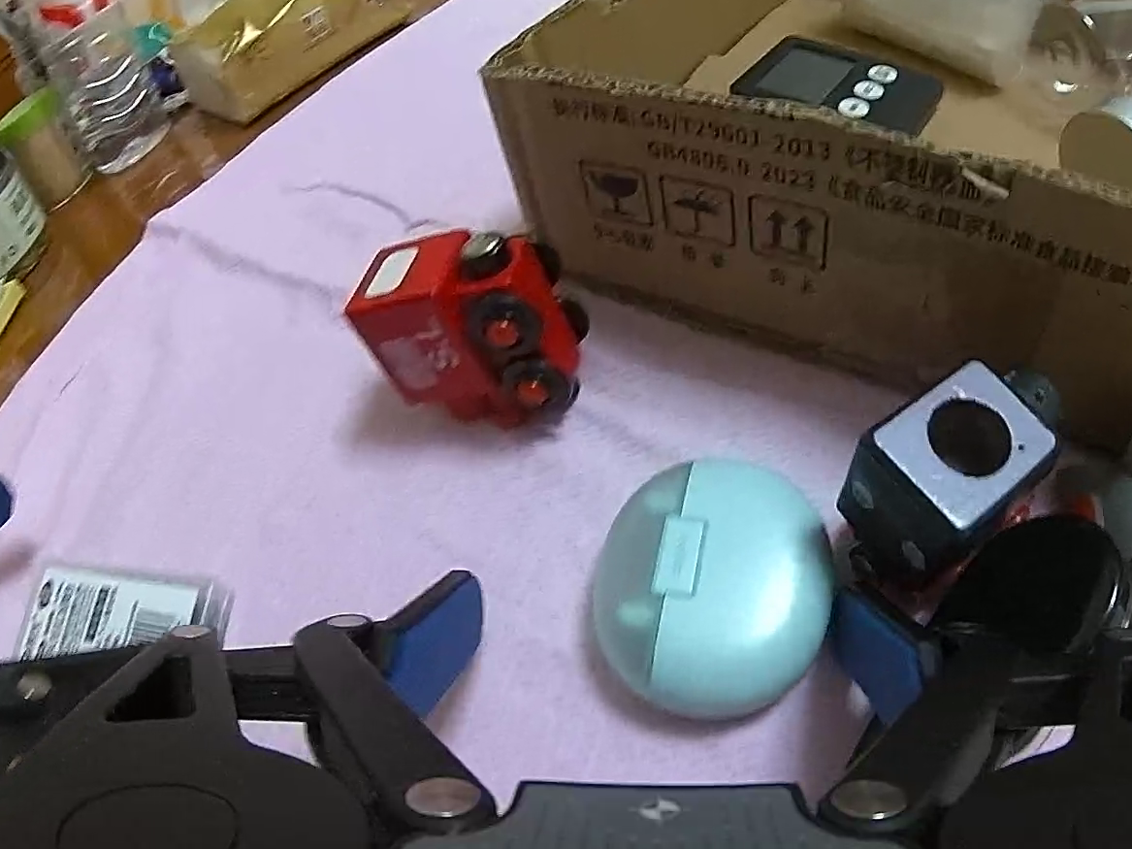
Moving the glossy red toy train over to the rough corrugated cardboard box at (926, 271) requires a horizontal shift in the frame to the right.
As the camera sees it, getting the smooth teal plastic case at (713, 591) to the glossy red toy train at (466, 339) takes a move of 2.2 inches left, 2.1 inches up and 1.2 inches forward.
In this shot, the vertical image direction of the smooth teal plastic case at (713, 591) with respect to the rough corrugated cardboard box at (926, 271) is down.
